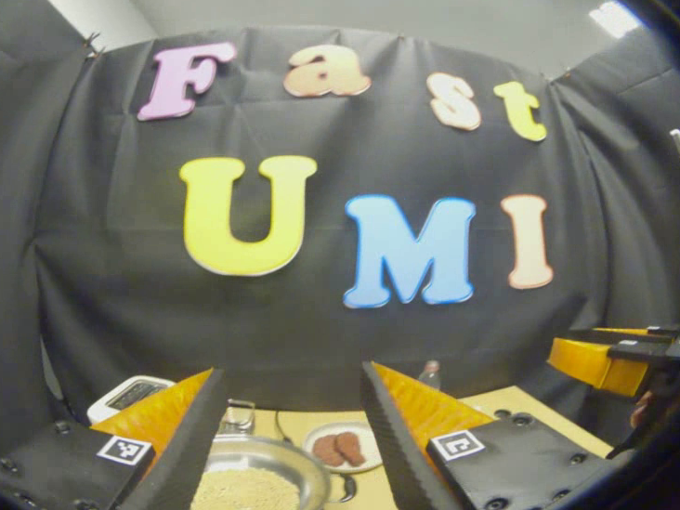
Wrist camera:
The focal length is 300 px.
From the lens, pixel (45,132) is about 38.7 centimeters away.
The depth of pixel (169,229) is 48.6 centimeters.
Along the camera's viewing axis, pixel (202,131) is 48.7 centimeters out.
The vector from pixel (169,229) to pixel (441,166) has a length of 55.4 centimeters.
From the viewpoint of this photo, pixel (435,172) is 55.5 centimeters away.
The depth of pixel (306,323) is 53.8 centimeters.
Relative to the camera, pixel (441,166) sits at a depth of 55.7 centimeters.
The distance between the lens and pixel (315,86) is 51.2 centimeters.
